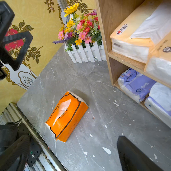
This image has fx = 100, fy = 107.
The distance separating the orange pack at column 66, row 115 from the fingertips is 24.1 cm.
